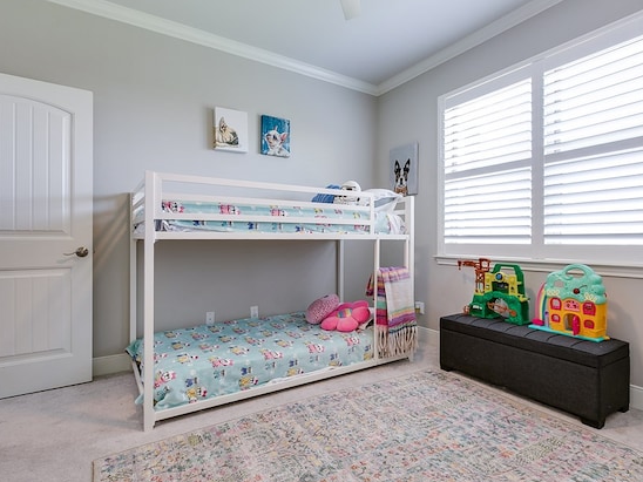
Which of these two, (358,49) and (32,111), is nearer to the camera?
(32,111)

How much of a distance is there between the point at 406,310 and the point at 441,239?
84 centimetres

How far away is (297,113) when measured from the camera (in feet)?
11.5

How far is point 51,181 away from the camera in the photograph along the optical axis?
92.9 inches

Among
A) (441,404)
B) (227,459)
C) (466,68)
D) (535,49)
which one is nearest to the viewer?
(227,459)

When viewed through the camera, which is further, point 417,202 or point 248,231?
point 417,202

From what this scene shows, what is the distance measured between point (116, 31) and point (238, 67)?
36.2 inches

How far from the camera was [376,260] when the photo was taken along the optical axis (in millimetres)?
2786

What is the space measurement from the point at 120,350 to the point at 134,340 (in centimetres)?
13

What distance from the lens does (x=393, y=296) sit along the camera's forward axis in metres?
2.71

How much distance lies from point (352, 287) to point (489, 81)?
7.55 feet

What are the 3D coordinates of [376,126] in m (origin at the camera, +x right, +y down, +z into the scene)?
(0.63, -1.30, 4.04)

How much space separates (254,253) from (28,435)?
1.87 meters

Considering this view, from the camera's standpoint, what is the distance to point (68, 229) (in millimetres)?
2420

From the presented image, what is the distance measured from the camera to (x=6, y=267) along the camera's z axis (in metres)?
2.25

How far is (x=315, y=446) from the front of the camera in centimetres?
169

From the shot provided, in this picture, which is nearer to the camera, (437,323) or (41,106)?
(41,106)

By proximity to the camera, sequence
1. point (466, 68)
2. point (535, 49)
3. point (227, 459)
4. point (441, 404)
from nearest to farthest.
1. point (227, 459)
2. point (441, 404)
3. point (535, 49)
4. point (466, 68)

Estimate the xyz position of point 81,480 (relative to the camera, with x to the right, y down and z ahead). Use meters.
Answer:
(-0.96, 0.96, 1.47)

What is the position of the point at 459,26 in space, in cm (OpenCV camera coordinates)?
(110, -171, 281)

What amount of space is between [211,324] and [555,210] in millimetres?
2766

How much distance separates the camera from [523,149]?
2636mm

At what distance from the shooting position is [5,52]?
2.37 meters
